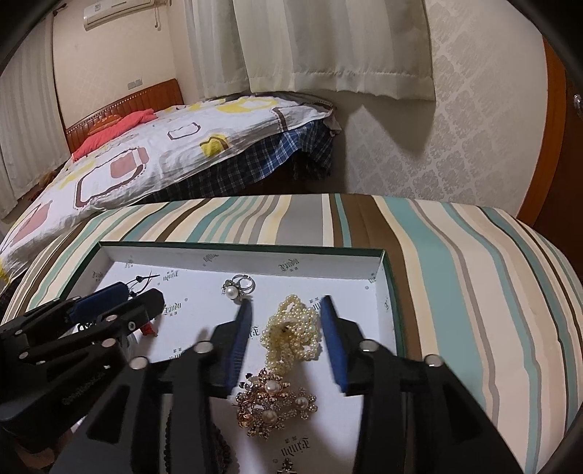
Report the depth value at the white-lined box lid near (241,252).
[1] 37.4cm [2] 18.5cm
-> [2]
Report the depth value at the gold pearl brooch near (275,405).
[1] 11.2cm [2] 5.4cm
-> [1]
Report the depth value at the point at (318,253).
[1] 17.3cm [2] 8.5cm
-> [1]
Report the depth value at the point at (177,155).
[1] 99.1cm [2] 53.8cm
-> [2]
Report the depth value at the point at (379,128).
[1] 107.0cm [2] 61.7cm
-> [2]
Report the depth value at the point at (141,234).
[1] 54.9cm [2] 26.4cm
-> [2]
